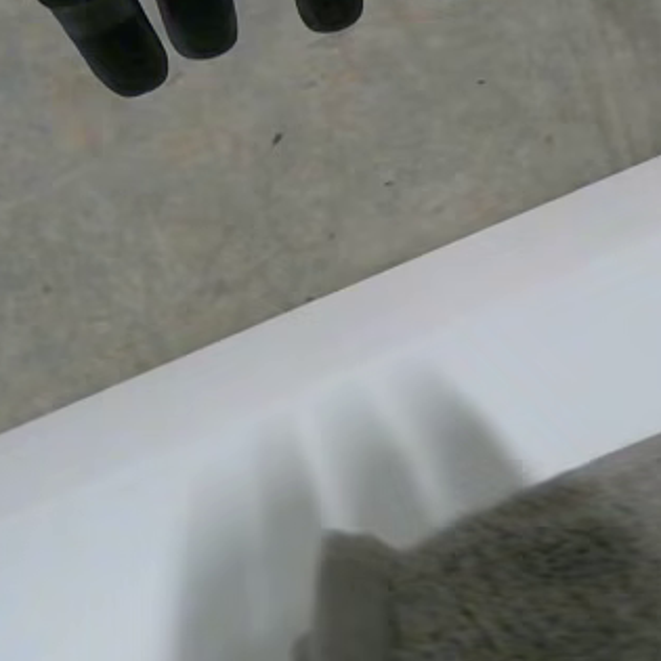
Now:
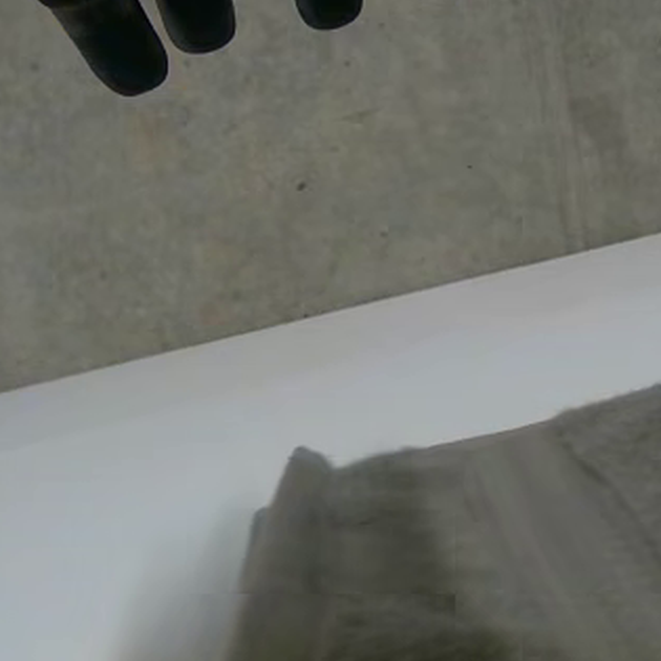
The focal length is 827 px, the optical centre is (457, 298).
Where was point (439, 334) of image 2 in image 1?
[495, 289]
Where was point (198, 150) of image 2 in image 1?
[139, 110]
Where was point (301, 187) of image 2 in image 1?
[277, 139]
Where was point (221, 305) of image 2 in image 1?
[202, 302]
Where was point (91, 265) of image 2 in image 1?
[28, 278]
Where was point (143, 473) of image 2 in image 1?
[133, 554]
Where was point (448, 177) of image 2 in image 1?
[455, 99]
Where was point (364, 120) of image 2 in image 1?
[341, 42]
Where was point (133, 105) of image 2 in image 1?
[44, 65]
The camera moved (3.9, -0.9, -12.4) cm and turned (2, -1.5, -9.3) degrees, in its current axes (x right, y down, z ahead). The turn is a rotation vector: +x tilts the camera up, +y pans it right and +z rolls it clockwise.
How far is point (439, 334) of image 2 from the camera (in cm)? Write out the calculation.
Match in image 1: (495, 289)
Lens distortion: small
With the camera's turn undone = (495, 289) rotated by (-2, 1.5, 9.3) degrees = (515, 326)
Parallax in x = 515 − 439 = 76 px
Pixels from centre = 515 − 457 = 58 px
Depth = (focal length × move right − pixels from centre × move ahead) ÷ parallax = (827 × 3.9 − 58 × (-12.4)) ÷ 76 = (3225.3 − (-719.2)) ÷ 76 = 3944.5 ÷ 76 = 51.9 cm
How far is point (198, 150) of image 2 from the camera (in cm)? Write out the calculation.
Match in image 1: (139, 110)
Lens distortion: small
With the camera's turn undone = (139, 110) rotated by (-2, 1.5, 9.3) degrees = (198, 95)
Parallax in y = 95 − 150 = -55 px
Pixels from centre = 95 − 298 = -203 px
Depth = (focal length × move down − pixels from centre × move ahead) ÷ parallax = (827 × (-0.9) − (-203) × (-12.4)) ÷ (-55) = (-744.3 − 2517.2) ÷ (-55) = -3261.5 ÷ (-55) = 59.3 cm
